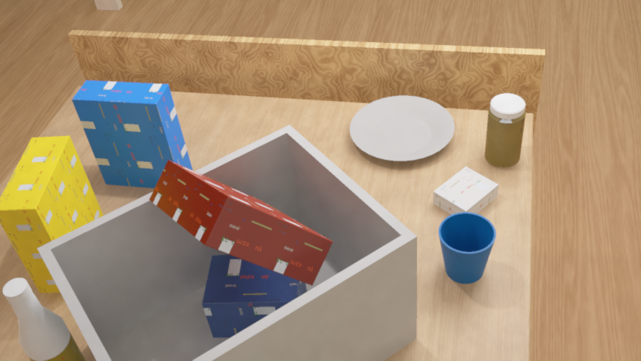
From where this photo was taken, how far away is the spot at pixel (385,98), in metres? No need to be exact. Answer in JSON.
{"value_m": 1.4}
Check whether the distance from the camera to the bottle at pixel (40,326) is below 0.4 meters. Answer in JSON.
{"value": false}
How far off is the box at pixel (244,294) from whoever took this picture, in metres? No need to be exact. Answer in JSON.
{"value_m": 1.0}
